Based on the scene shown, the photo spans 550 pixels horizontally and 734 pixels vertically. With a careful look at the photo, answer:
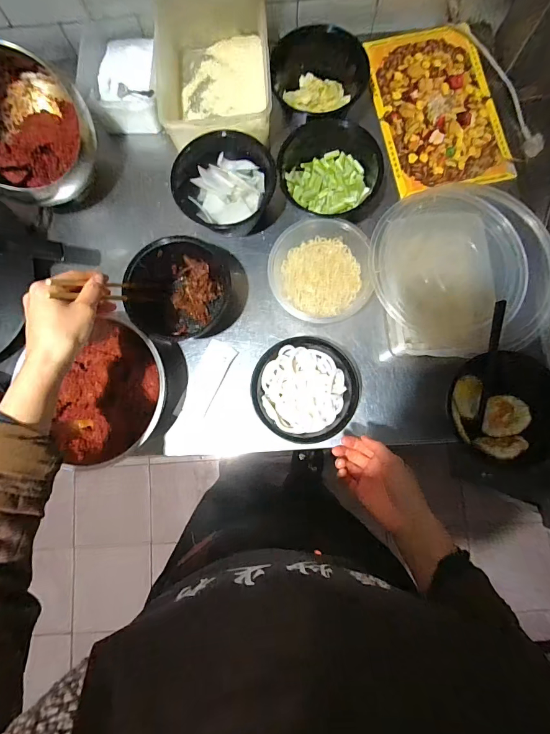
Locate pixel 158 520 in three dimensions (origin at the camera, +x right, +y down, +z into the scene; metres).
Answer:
(-0.467, 0.617, 1.416)

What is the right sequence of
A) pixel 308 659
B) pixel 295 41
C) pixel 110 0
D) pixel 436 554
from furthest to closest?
1. pixel 110 0
2. pixel 295 41
3. pixel 436 554
4. pixel 308 659

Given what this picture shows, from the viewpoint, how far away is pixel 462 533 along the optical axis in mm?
1420

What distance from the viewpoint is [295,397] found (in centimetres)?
58.8

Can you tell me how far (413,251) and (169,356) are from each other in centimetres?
46.2

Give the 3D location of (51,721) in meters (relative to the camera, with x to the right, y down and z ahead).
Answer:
(-0.105, 0.166, 0.165)

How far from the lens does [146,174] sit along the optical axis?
68.2cm

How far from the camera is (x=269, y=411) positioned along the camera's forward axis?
0.583 meters

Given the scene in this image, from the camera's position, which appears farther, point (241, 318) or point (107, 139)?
point (107, 139)

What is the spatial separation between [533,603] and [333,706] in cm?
170.8

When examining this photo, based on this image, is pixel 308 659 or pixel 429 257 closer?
pixel 308 659

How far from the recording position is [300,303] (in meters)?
0.585

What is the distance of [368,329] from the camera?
0.625 m

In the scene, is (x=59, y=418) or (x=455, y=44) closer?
(x=59, y=418)

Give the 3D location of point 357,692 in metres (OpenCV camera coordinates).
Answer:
(0.040, 0.157, 0.171)

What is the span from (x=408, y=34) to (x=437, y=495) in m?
1.494

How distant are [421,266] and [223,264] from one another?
0.343m

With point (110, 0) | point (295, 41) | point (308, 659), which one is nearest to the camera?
point (308, 659)

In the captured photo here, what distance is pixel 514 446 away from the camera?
0.532 m

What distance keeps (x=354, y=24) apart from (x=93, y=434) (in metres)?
0.919

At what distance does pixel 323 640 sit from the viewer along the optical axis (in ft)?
0.635

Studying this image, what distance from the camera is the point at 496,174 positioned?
652 mm

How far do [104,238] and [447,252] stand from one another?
628 millimetres
